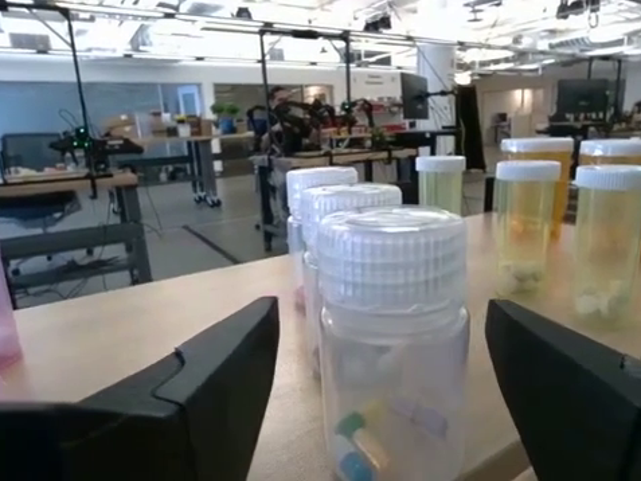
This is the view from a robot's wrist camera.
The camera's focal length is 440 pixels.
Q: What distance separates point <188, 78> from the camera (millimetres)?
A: 4569 mm
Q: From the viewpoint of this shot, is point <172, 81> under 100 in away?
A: no
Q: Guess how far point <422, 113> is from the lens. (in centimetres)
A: 386.9 cm
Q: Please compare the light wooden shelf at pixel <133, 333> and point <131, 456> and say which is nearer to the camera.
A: point <131, 456>
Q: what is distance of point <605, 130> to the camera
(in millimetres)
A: 4003 mm
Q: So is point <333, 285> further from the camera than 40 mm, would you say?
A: yes
